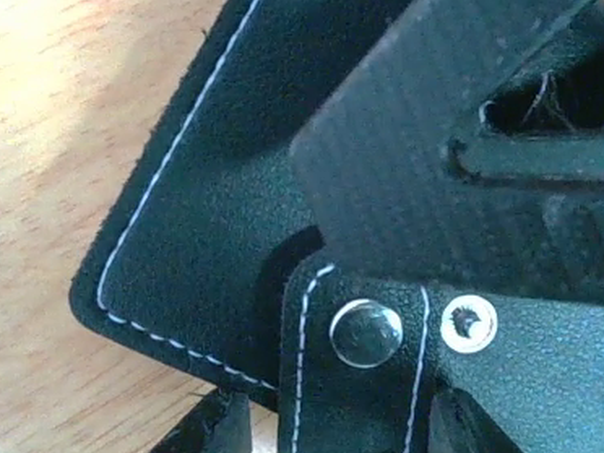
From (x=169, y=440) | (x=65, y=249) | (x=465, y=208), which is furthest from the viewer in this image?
(x=65, y=249)

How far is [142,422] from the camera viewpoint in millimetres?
106

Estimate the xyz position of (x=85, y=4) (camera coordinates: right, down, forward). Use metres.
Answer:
(-0.032, -0.033, 0.093)

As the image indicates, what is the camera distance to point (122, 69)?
0.313 feet

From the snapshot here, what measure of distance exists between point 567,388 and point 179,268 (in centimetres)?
6.0

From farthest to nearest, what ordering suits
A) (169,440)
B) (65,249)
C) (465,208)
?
(65,249)
(169,440)
(465,208)

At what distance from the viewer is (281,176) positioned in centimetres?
8.8

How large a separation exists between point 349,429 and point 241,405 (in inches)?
0.64

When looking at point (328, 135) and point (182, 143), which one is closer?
point (328, 135)

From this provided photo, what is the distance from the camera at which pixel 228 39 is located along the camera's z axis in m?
0.084

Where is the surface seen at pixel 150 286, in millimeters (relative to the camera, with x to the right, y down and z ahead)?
(-21, 8, 89)

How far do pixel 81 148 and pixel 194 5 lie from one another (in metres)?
0.027

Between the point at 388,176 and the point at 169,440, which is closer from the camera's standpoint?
the point at 388,176

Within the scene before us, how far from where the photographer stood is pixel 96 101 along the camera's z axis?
0.314ft

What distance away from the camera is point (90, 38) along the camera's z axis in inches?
3.70

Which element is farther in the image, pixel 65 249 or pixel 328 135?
pixel 65 249

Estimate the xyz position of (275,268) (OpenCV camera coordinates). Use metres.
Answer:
(-0.004, 0.006, 0.090)

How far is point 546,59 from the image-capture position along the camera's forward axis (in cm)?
8.7

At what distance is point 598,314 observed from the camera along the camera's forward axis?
93mm

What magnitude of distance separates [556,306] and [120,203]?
0.064 metres

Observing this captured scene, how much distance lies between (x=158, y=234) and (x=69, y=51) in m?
0.031

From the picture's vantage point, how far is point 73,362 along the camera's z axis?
0.103 metres
